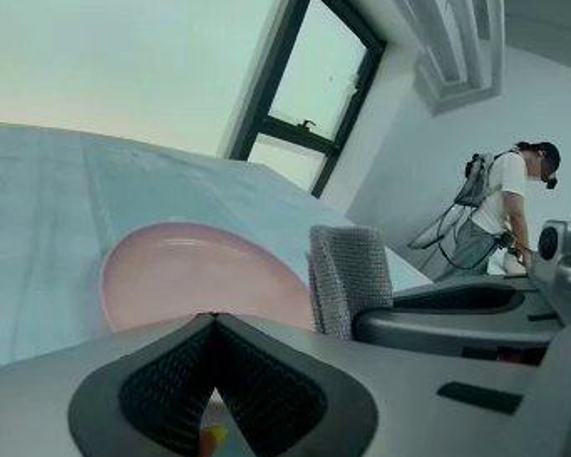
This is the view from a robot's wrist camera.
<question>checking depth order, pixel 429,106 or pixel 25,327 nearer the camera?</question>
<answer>pixel 25,327</answer>
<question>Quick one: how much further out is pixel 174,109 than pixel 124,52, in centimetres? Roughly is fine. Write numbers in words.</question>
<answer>twenty-eight centimetres</answer>
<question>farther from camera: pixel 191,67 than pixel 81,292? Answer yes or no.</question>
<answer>yes</answer>
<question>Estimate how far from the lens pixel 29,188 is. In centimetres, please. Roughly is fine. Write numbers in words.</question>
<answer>twenty-five centimetres</answer>
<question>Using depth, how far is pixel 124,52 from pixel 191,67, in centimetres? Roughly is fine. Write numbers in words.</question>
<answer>thirty centimetres</answer>
